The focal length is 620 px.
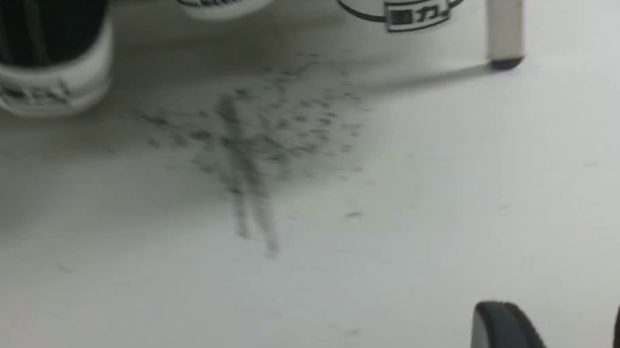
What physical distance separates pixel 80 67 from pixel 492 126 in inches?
8.93

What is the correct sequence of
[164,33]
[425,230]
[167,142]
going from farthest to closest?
[164,33], [167,142], [425,230]

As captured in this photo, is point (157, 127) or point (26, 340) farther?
point (157, 127)

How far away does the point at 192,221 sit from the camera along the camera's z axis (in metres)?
0.340

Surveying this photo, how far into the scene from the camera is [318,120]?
38.3cm

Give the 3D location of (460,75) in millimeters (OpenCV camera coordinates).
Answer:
(95, -62, 393)

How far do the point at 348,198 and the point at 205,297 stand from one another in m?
0.091

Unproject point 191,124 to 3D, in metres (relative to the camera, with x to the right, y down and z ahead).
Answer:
(-0.077, -0.032, 0.405)

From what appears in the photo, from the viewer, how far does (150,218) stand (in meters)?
0.349

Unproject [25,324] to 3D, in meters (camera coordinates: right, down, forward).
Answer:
(-0.144, 0.076, 0.312)

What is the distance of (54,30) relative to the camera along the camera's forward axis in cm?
31.9

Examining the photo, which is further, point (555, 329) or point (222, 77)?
point (222, 77)

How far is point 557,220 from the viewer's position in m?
0.289

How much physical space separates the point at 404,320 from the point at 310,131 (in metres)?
0.150

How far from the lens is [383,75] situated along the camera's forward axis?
408 millimetres

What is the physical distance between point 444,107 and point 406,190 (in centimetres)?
7.3

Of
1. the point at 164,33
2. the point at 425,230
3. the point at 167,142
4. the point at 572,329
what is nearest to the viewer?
the point at 572,329

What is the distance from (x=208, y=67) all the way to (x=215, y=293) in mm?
207

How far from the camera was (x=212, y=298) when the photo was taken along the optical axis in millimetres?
298

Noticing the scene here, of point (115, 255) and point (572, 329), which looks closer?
point (572, 329)

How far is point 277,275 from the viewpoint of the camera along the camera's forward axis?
0.983ft

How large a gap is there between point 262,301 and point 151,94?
0.690 feet

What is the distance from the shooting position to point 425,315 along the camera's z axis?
26.5 cm
